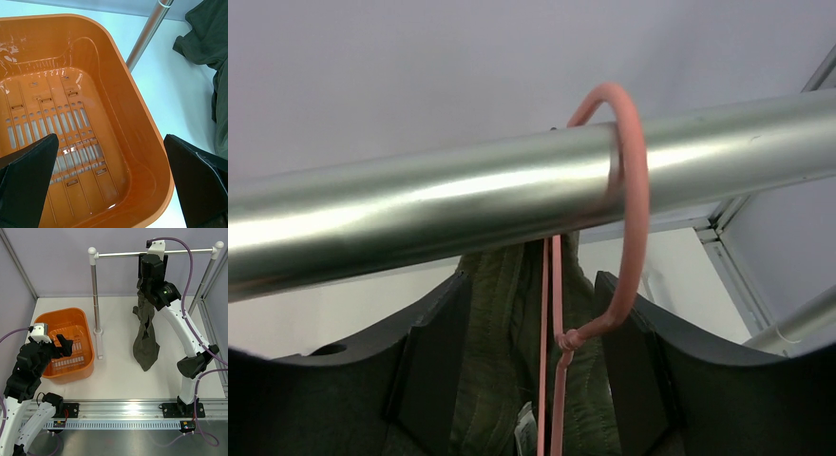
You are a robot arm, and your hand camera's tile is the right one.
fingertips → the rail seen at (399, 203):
3.8 in
